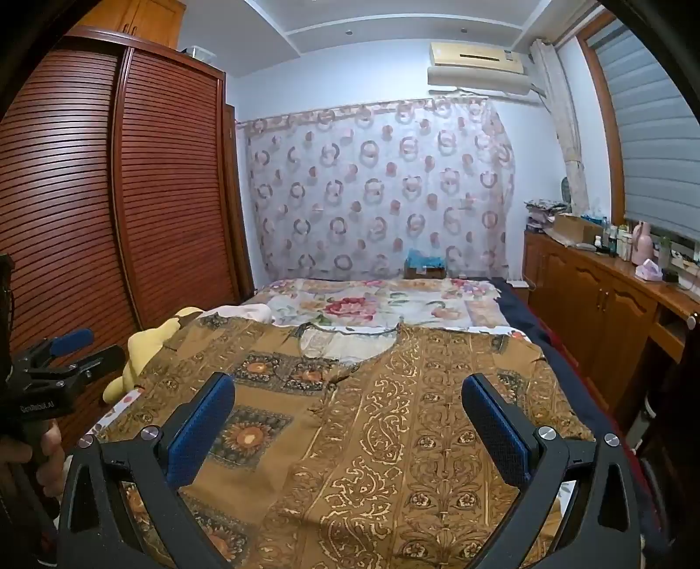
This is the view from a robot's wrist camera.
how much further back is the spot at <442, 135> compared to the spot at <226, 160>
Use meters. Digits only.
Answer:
0.52
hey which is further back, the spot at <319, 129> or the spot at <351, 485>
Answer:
spot at <319, 129>
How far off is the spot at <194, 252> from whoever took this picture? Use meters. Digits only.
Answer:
1.10
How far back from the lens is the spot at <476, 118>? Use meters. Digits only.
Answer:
1.62
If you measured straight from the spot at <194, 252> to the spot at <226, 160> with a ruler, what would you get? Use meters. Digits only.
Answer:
0.56
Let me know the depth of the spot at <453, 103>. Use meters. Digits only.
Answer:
1.62
